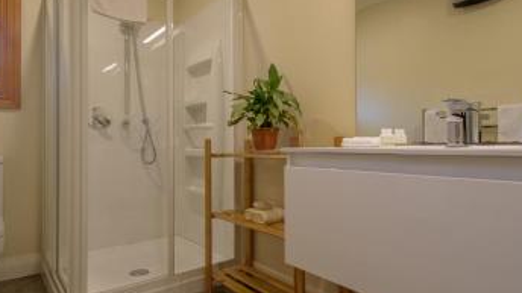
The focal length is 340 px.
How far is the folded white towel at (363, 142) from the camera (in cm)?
130.9
